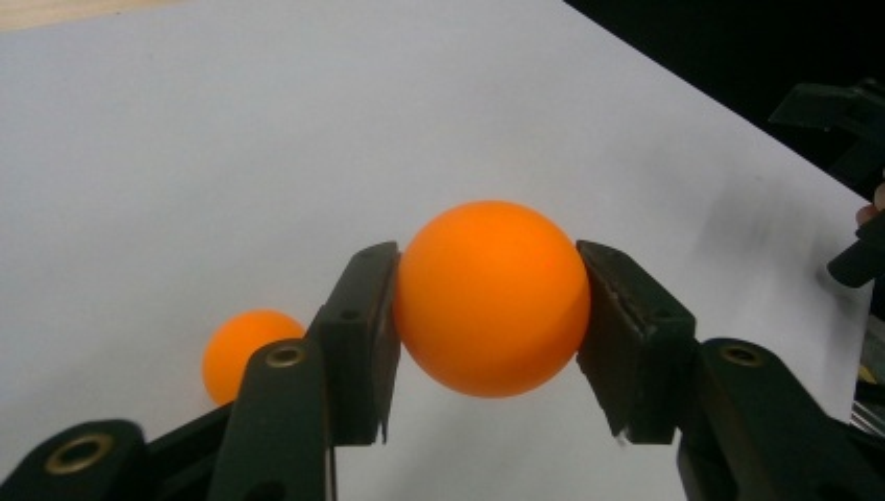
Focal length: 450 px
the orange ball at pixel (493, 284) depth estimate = 7.0 cm
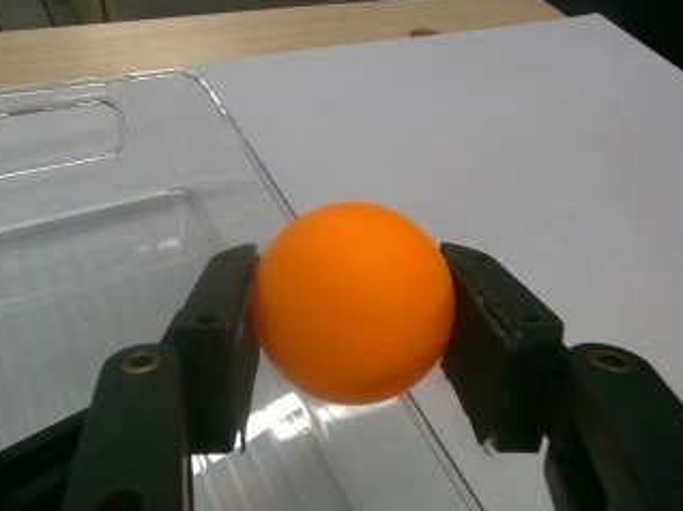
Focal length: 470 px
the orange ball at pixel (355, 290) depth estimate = 7.0 cm
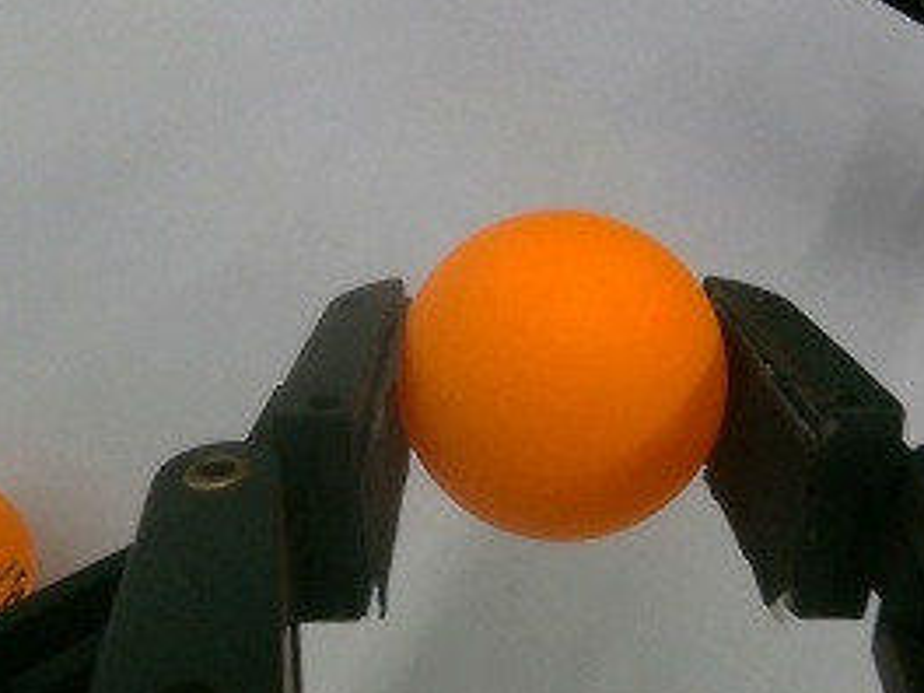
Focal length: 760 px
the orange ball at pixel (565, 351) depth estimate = 7.1 cm
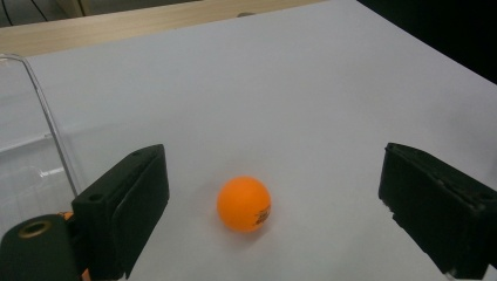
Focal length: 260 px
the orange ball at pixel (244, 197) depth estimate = 17.4 cm
